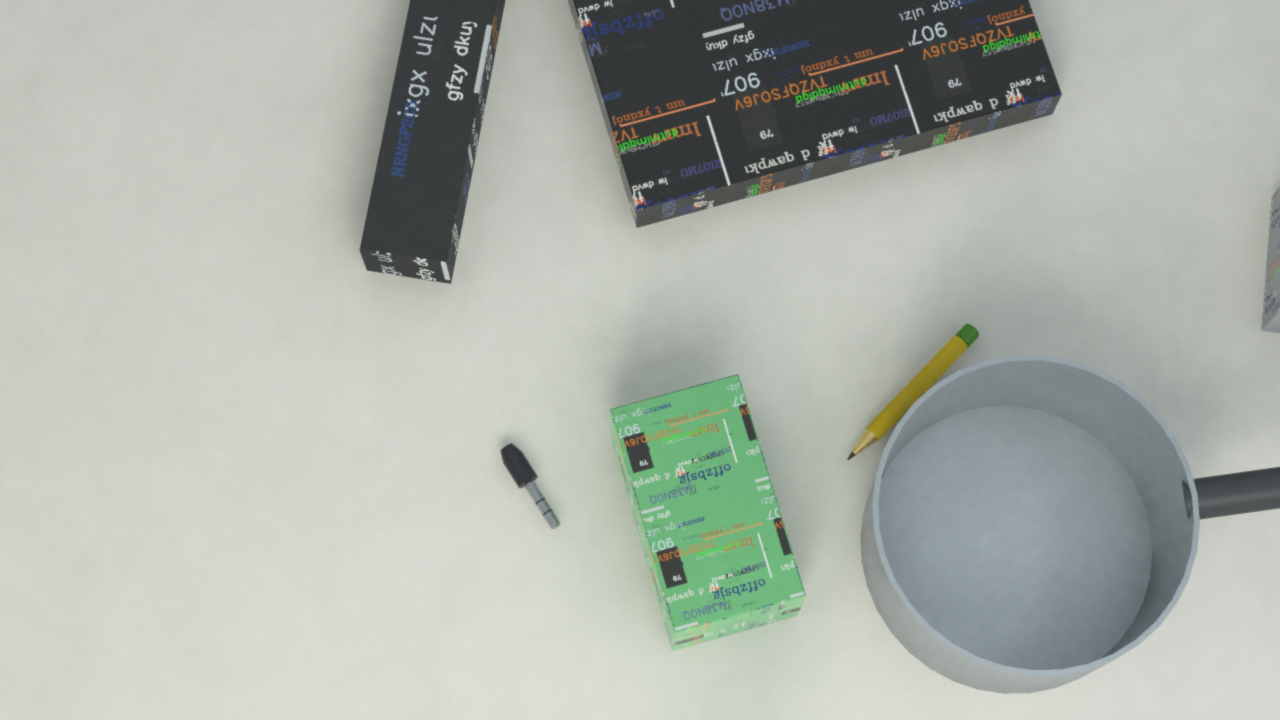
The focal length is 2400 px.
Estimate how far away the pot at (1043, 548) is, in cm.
128.5
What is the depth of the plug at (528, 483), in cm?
135.0
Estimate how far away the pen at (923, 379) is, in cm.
137.7
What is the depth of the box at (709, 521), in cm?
129.2
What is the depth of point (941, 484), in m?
1.34
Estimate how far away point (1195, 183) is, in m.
1.39
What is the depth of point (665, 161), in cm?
135.8
